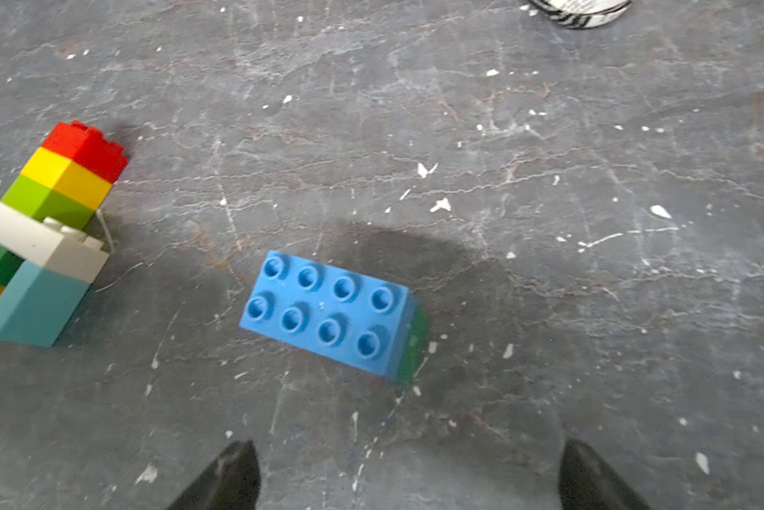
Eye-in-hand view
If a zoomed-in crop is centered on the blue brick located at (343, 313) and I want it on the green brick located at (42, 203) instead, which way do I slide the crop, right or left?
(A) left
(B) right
(A) left
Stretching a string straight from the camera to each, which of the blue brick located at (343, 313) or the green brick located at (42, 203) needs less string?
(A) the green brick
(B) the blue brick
(B) the blue brick
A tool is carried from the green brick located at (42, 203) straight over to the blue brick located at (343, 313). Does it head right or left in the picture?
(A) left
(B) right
(B) right
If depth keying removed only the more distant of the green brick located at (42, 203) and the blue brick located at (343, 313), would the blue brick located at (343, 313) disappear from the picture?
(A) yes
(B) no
(B) no
